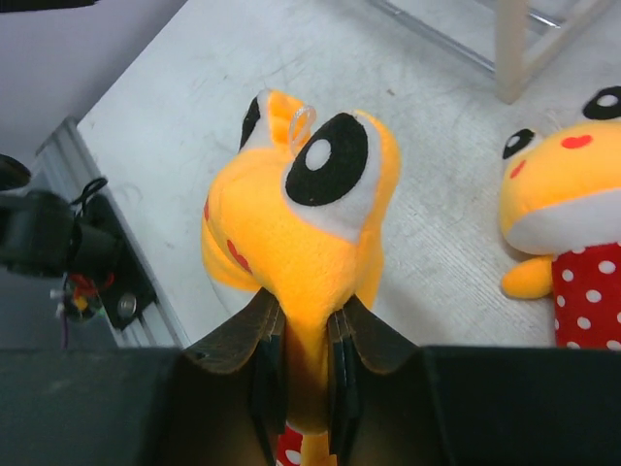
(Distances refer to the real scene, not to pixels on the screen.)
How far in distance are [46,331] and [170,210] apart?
0.26 m

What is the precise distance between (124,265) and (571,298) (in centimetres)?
46.8

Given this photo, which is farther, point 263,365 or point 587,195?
point 587,195

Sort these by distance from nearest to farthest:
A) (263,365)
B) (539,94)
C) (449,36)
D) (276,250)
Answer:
(263,365) → (276,250) → (539,94) → (449,36)

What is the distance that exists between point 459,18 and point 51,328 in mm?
642

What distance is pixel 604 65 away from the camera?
1.070 ft

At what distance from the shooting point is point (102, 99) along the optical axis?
0.62 meters

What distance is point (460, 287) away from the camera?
326 millimetres

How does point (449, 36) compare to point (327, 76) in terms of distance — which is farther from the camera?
point (327, 76)

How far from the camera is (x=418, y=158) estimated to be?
0.37 meters

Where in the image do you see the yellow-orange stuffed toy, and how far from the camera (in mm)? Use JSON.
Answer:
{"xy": [301, 194], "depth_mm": 111}

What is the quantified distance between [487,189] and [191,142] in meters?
0.36

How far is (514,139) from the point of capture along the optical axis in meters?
0.31

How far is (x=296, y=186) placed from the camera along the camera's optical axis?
0.11 meters

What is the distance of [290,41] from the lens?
0.48m

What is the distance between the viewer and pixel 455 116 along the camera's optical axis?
14.48 inches

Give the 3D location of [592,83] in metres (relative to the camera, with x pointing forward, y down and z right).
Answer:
(0.326, -0.128, 0.245)

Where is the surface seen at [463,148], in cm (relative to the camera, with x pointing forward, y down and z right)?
(35.7, -7.8, 14.5)
